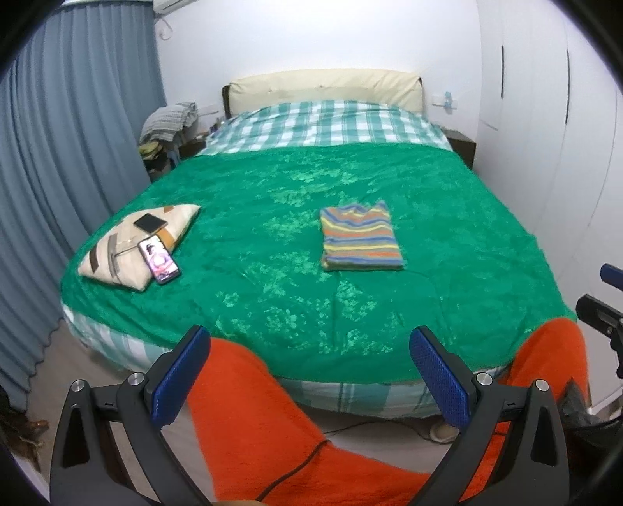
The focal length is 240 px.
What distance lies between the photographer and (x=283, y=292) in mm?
497

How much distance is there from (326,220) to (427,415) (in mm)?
575

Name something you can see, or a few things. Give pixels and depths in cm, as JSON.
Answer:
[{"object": "green bedspread", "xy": [272, 296], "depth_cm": 48.9}, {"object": "beige pillow", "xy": [131, 243], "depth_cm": 56.1}, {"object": "folded striped garment", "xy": [360, 237], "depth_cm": 60.2}]

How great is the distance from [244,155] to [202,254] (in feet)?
2.76

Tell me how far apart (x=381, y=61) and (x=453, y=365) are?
85.23 inches

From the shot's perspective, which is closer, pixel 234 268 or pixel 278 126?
pixel 234 268

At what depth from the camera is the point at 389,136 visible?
1.29 metres

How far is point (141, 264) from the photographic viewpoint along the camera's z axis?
0.53 m

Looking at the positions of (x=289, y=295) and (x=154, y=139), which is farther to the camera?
(x=154, y=139)

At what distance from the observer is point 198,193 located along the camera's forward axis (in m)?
0.91

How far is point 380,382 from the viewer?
0.38 m

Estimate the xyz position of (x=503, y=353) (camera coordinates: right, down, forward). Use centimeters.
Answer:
(40.2, 19.7, 34.0)

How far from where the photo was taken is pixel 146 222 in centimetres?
66.2

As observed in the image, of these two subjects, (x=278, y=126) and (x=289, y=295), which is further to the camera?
(x=278, y=126)

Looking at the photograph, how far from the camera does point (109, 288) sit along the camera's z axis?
1.724ft

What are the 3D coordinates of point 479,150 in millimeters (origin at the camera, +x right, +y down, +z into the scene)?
(1547, -970, 1586)

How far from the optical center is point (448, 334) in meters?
0.38

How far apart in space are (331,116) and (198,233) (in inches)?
50.86
